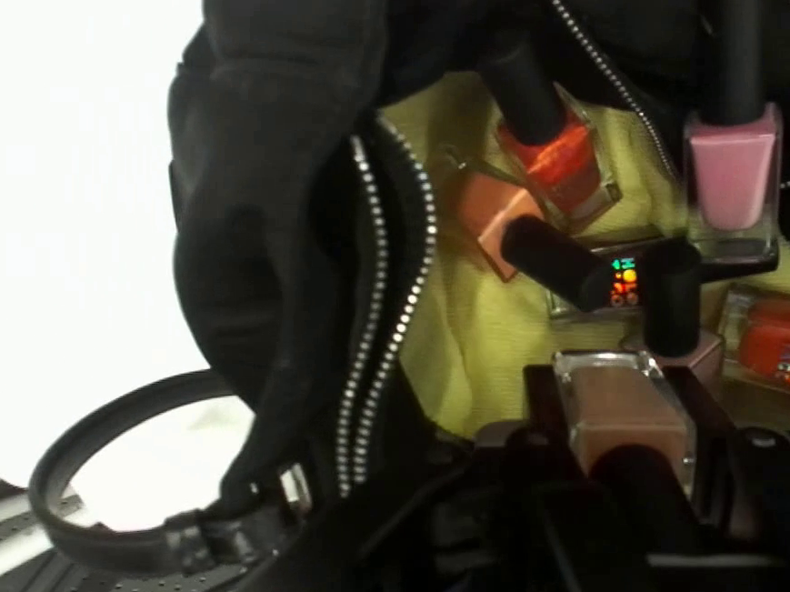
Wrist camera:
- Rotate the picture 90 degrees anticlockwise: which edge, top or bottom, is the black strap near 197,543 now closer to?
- bottom
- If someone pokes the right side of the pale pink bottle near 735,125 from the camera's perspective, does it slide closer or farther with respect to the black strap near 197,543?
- closer
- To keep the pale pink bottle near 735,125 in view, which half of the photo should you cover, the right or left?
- left
